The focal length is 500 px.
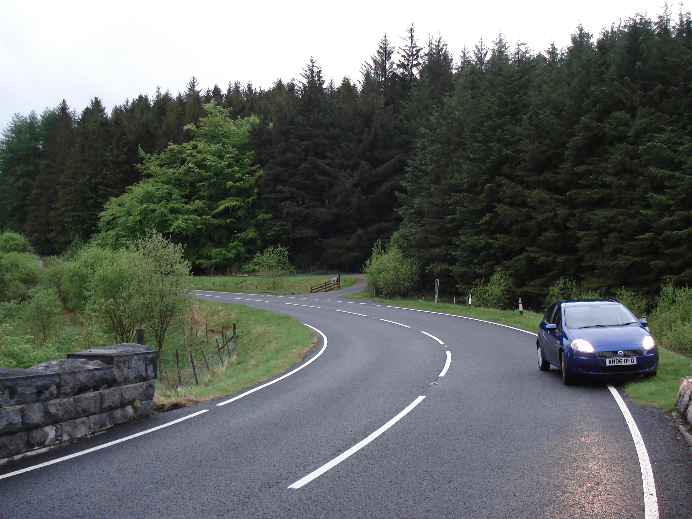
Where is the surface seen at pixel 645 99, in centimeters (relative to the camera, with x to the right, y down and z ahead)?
(1728, -922, 2881)

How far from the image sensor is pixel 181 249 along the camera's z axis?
105ft

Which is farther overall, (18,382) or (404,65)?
(404,65)

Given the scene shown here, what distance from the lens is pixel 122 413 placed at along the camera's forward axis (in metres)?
7.34

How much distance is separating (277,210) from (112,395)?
57768mm

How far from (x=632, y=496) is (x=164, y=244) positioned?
94.5 feet

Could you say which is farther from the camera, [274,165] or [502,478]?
[274,165]

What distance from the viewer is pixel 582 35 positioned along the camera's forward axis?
39.2 metres

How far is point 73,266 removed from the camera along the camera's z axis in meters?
38.2

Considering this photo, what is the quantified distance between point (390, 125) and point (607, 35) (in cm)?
2866

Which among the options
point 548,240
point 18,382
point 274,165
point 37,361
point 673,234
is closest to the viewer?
point 18,382

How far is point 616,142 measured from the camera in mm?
30125

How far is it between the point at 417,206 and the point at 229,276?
89.5ft

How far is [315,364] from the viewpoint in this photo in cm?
1425

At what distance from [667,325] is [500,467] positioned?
17.9 metres

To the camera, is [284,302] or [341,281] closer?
[284,302]

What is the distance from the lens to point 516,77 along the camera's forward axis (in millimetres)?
38312

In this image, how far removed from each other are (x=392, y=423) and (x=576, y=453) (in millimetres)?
2490

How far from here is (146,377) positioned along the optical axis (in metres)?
8.05

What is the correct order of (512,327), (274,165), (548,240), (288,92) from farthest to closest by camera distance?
(288,92)
(274,165)
(548,240)
(512,327)

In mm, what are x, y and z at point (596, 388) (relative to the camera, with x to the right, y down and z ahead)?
(4663, 2404, 9305)

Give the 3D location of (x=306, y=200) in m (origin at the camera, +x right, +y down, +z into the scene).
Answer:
(-5.02, -7.50, 63.88)

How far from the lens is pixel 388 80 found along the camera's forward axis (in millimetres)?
70312
